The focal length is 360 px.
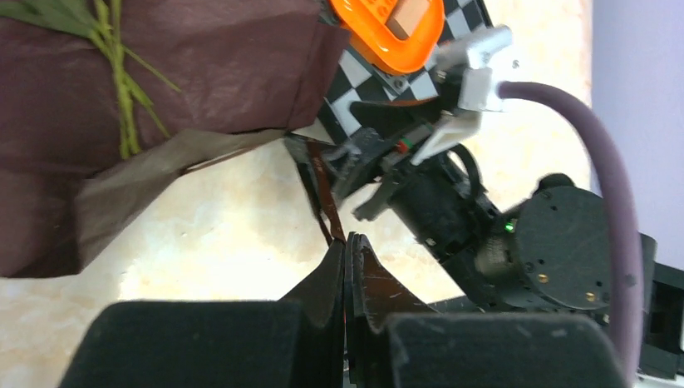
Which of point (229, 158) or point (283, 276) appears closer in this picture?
point (229, 158)

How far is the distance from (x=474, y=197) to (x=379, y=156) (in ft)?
0.25

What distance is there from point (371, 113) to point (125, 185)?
0.21m

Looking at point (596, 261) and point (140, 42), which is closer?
point (596, 261)

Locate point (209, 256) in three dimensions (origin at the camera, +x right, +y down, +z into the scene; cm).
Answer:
(-11.4, 5.4, 31.3)

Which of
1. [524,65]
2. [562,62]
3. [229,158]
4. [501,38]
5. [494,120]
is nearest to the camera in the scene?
[501,38]

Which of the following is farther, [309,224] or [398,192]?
[309,224]

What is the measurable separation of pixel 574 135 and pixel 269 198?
62.8cm

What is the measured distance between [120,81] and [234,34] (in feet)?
0.31

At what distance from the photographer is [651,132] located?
679 millimetres

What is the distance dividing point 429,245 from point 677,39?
769 mm

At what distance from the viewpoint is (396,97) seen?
400 mm

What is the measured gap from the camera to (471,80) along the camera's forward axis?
16.9 centimetres

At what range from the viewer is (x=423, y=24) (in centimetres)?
38.0

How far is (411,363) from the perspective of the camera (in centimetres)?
3.0

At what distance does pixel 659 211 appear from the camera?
66.6 cm

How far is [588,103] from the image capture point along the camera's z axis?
713 millimetres

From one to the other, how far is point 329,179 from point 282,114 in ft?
0.31

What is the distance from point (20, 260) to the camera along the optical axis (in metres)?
0.24

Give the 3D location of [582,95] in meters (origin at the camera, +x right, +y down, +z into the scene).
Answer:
(0.477, -0.195, 0.693)

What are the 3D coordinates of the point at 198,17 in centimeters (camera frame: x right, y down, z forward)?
(-11.6, -14.3, 29.2)

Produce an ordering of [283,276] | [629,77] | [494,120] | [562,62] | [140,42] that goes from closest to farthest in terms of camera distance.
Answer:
[140,42] < [283,276] < [494,120] < [562,62] < [629,77]

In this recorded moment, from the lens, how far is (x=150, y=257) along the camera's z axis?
11.35 inches
